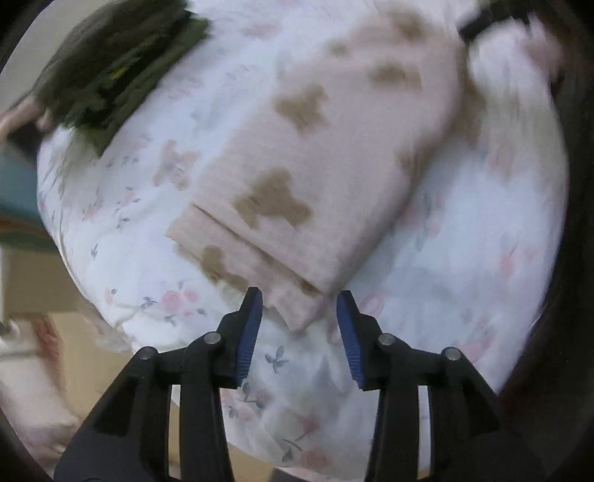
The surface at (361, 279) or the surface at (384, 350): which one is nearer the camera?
surface at (384, 350)
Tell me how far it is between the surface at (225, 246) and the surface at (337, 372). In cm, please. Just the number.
11.2
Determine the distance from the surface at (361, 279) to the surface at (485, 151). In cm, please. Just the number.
15.6
